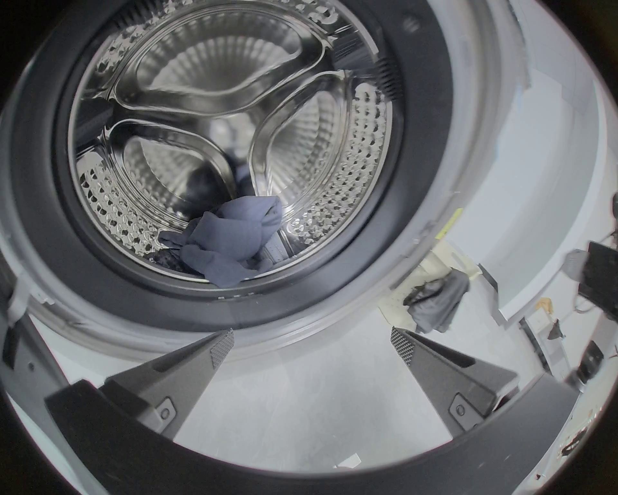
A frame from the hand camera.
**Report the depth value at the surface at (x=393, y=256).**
17.1 cm

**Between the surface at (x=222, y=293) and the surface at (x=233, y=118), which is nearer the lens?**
The surface at (x=222, y=293)

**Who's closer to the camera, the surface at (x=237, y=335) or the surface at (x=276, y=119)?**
The surface at (x=237, y=335)

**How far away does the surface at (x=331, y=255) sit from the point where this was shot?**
22.8 cm

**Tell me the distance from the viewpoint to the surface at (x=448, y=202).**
15.5 cm

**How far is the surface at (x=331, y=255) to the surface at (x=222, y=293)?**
15.0 cm

